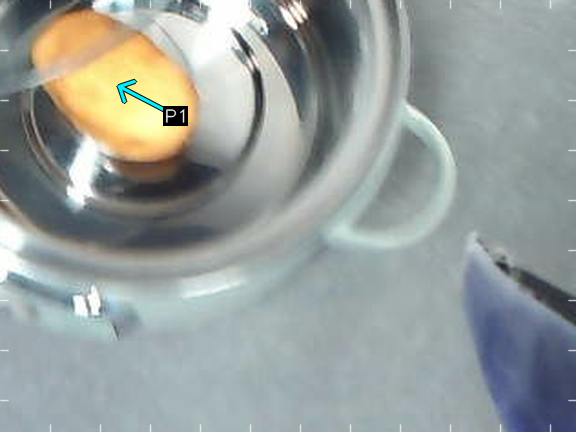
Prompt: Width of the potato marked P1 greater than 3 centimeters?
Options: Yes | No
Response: Yes

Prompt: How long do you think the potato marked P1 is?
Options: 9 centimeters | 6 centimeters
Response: 9 centimeters

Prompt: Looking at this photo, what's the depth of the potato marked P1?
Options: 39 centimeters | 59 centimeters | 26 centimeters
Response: 39 centimeters

